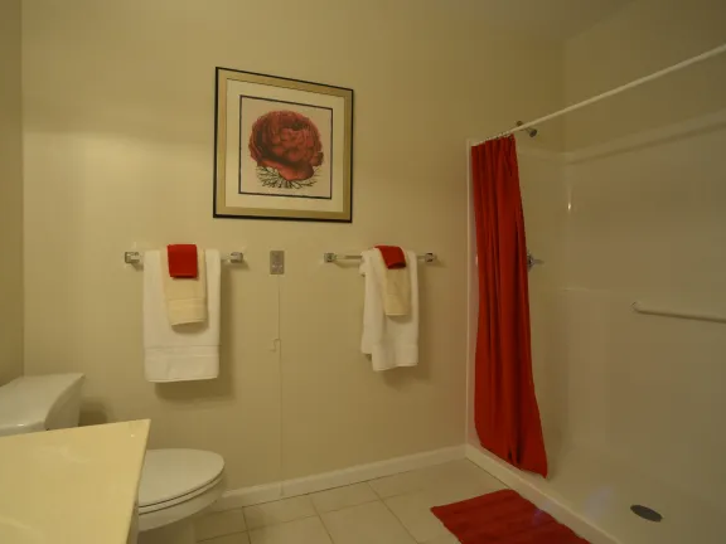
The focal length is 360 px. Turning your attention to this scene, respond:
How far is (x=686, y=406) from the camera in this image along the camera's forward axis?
1.84 m

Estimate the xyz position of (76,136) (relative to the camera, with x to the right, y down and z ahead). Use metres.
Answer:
(-1.18, -0.55, 1.33)

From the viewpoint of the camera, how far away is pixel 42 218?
4.24ft

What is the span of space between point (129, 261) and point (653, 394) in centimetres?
259

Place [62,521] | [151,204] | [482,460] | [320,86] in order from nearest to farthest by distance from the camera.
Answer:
[62,521] < [151,204] < [320,86] < [482,460]

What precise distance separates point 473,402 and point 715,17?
2.15 metres

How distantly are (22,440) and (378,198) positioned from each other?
1619mm

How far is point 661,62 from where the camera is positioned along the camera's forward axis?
6.41 ft

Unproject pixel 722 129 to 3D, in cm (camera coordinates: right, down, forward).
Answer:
(156, -63, 174)

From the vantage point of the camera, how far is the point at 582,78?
228 cm

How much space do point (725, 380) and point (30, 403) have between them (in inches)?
105

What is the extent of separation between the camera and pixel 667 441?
1.90m

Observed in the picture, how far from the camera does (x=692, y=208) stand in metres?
1.84

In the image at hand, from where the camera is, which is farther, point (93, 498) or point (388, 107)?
point (388, 107)

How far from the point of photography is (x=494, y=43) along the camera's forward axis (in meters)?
2.15

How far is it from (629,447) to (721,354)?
67cm

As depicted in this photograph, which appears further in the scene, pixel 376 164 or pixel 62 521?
pixel 376 164

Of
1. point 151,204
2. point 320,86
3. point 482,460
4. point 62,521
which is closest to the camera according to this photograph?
point 62,521

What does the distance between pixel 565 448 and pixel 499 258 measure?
1.20 m

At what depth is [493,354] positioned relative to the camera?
1906 mm

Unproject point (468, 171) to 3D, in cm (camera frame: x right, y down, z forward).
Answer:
(58, -57, 209)

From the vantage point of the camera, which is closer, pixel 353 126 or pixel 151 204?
pixel 151 204

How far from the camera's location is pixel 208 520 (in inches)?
58.9
